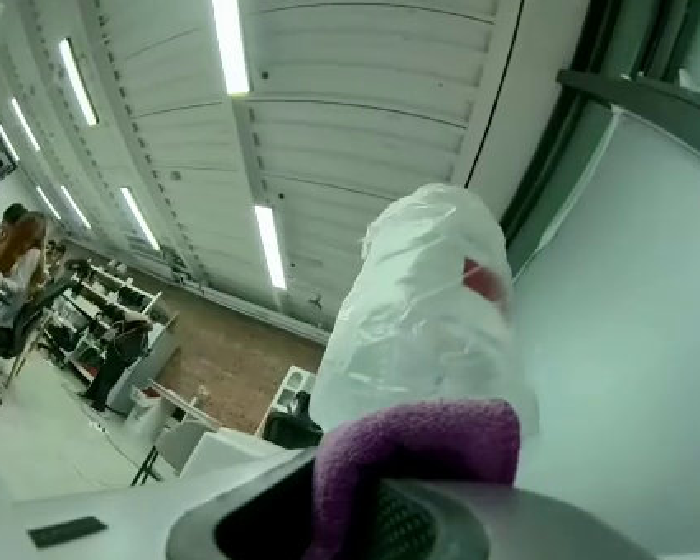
which is deeper the spot at pixel column 476, row 170 or the cloth at column 336, row 501
The spot at pixel column 476, row 170

I want to know how far the spot at pixel column 210, row 458 is from the camera. I need it in mm.
122 mm

Please report the distance between the lens and the spot at pixel column 490, row 109. I need it in mm.
1307 mm

Relative to the camera, is the spot at pixel column 417, row 366 nearer than the spot at pixel column 499, row 259?
Yes

How far off is the spot at pixel column 292, row 149 from whoever took this picture, in mm?
2100 mm

How far into the scene is the spot at pixel column 453, row 147, counting from the camera, in mm?
1685 mm

Based on this photo, what's the distance between the cloth at column 336, row 501 and the spot at pixel column 417, row 366, in mm?
161 mm

